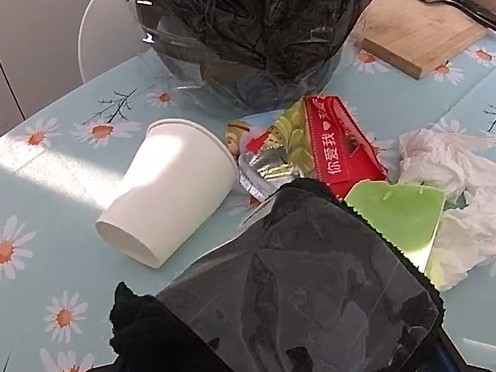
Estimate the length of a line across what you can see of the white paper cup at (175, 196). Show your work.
Physical size ≈ 6.5 cm
Edge pixels: (127, 170), (209, 215)
Size in pixels = √((209 − 127)² + (215 − 170)²) = 94 px
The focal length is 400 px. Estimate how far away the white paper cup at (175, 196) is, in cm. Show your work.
Distance = focal length × physical size / size in pixels = 400 × 6.5 / 94 = 27.7 cm
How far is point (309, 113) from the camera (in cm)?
30.1
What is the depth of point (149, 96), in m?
0.38
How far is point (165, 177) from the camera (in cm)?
25.1
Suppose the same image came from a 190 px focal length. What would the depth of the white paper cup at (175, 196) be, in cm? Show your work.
Distance = focal length × physical size / size in pixels = 190 × 6.5 / 94 = 13.1 cm
